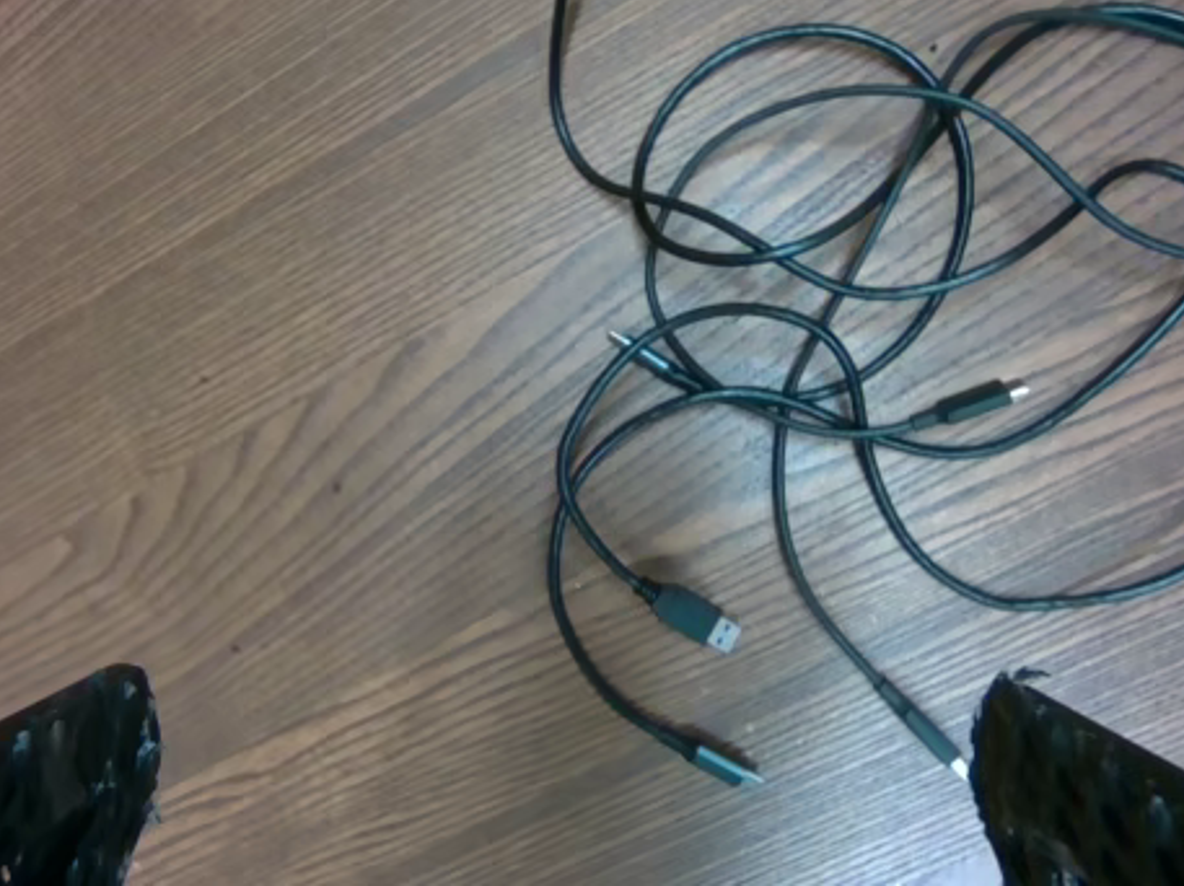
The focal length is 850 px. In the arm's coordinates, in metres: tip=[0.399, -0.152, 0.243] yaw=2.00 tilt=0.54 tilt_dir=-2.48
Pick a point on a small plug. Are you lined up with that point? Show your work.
Small plug: pixel (687, 612)
Spot straight below the gripper: (657, 543)
Offset right in the picture ≈ 0.012 m
Offset up in the picture ≈ -0.025 m
Picture right, in the arm's axes = (cos(yaw), sin(yaw)) = (cos(2.00), sin(2.00)) = (-0.416, 0.909)
Picture up, in the arm's axes = (-sin(yaw), cos(yaw)) = (-0.909, -0.416)
Move = offset right * picture right + offset up * picture up = 0.012 * (-0.416, 0.909) + (-0.025) * (-0.909, -0.416) = (0.018, 0.021) m
Target = tip + move = (0.399, -0.152) + (0.018, 0.021) = (0.417, -0.131) m
Length of the move = sqrt(0.018^2 + 0.021^2) = 0.028 m
Lined up (within 0.02 m)? 0.028 >= 0.02, so no
